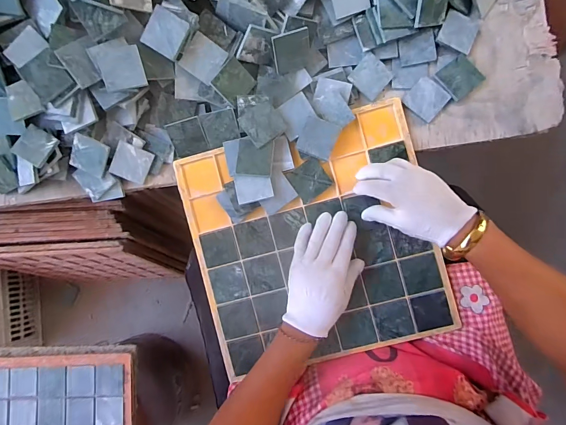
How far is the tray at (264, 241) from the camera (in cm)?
46.5
